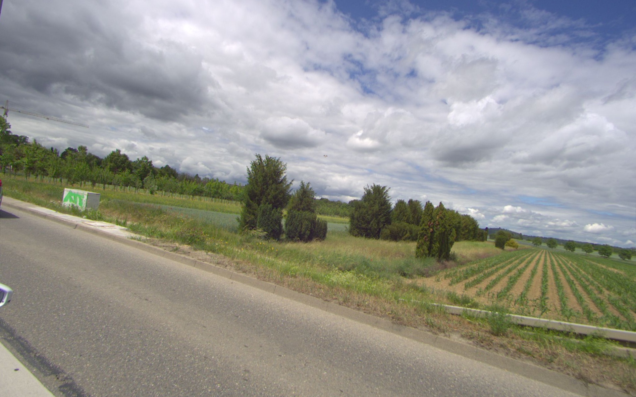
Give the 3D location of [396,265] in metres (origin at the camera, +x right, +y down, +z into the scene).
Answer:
(3.78, 2.73, 16.02)

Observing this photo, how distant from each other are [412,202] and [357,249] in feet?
87.6

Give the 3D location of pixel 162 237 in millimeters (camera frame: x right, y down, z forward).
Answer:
(-4051, 751, 8452)

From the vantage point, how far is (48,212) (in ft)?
35.6

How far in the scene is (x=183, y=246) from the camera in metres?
7.53

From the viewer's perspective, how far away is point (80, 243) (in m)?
7.16

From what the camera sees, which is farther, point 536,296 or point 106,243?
point 536,296

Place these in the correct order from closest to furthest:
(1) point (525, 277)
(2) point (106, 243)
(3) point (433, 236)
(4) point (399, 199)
(2) point (106, 243) → (3) point (433, 236) → (1) point (525, 277) → (4) point (399, 199)

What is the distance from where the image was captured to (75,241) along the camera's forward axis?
7.32m

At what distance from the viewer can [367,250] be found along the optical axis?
20.3 metres

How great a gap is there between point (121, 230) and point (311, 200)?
616 inches

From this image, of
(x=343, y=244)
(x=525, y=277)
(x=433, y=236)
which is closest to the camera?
(x=343, y=244)

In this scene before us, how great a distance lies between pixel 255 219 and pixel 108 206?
38.6ft

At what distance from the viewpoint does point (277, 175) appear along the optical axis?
21.8 metres

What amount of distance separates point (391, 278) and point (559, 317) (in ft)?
19.7

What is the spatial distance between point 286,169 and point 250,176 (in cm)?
240

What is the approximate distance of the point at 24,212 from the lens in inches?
427

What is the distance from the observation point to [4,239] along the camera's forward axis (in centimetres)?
659

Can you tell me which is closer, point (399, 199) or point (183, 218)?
point (183, 218)

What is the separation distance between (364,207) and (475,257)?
12.5m

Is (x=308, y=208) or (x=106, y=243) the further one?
(x=308, y=208)

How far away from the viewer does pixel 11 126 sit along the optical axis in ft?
214

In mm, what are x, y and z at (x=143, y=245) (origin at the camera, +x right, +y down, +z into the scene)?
(-3924, 828, 7276)
